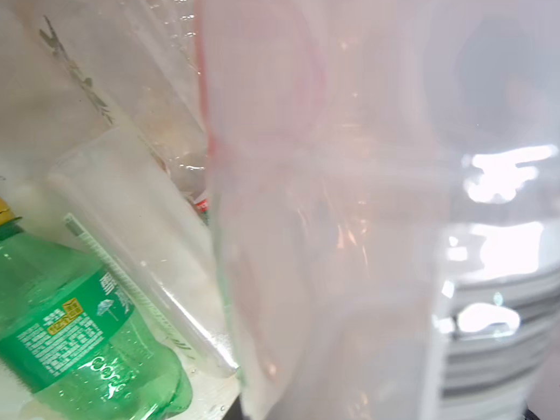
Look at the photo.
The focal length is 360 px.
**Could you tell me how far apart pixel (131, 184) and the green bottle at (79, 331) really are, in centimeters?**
8.2

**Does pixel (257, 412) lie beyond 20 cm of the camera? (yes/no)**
no

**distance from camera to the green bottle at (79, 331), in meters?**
0.219

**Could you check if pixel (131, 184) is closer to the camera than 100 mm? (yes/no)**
no

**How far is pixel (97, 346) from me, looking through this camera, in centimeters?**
22.3

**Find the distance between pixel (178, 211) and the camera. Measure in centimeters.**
26.5

